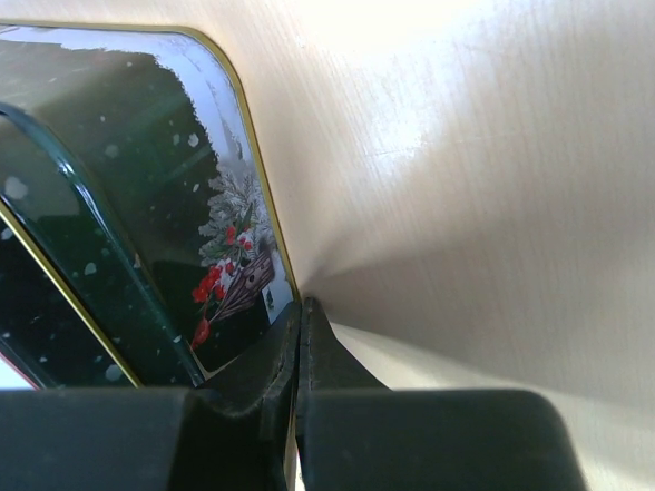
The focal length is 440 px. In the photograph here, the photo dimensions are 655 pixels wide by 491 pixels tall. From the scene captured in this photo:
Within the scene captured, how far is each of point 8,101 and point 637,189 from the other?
0.350ft

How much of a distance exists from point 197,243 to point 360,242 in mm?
40

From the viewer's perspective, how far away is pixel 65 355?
85mm

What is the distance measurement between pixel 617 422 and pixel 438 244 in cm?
5.9

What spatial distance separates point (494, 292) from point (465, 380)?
0.040 m

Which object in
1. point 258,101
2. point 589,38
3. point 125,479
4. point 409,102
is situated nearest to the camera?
point 125,479

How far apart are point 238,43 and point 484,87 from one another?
53 millimetres

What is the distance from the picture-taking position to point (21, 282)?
2.95 inches

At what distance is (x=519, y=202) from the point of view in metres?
0.080

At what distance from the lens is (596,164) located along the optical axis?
6.9cm

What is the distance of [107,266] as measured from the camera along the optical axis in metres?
0.084

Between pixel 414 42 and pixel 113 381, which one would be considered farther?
pixel 113 381

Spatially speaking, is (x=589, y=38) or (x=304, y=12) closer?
(x=589, y=38)

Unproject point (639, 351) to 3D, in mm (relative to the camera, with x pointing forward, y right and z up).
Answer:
(86, 61, -21)

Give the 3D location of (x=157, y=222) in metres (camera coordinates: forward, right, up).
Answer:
(0.091, -0.036, 0.005)

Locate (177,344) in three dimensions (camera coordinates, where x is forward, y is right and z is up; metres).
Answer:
(0.105, -0.036, -0.024)

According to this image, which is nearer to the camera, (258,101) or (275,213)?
(258,101)

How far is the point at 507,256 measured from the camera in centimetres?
9.0

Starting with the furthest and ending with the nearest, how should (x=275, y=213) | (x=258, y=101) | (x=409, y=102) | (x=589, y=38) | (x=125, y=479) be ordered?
(x=275, y=213) → (x=258, y=101) → (x=409, y=102) → (x=589, y=38) → (x=125, y=479)

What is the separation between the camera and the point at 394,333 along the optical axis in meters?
0.131

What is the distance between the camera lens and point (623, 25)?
0.185 feet

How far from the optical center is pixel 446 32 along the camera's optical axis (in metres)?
0.069

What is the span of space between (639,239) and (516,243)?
0.020m
